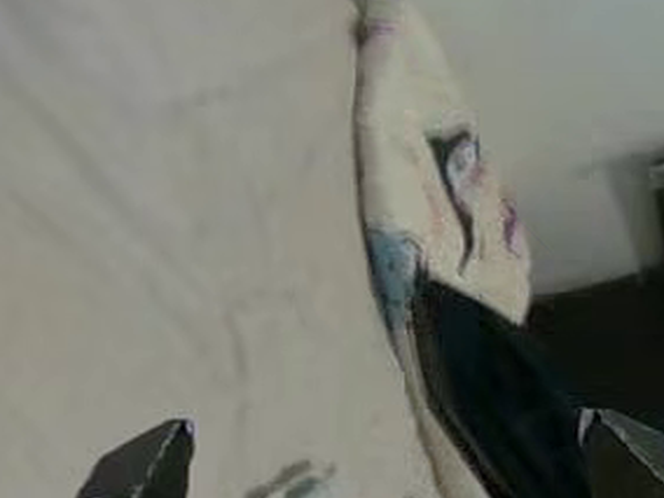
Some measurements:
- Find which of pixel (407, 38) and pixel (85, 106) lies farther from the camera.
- pixel (407, 38)
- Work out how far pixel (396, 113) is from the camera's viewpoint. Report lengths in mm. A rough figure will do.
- 1185mm
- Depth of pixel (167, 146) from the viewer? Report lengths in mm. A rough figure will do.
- 663mm
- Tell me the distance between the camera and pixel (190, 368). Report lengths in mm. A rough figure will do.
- 623mm
